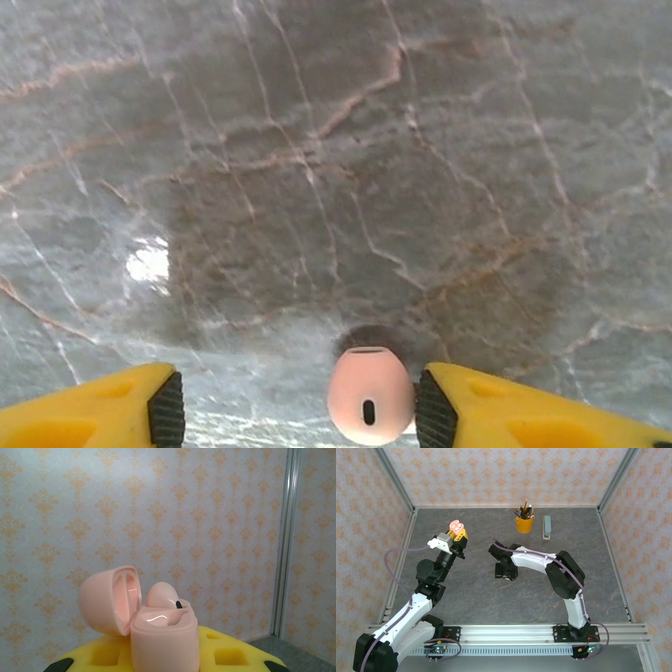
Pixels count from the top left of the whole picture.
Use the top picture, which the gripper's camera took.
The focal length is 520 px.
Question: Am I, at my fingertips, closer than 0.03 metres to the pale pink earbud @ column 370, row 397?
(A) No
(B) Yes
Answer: (B)

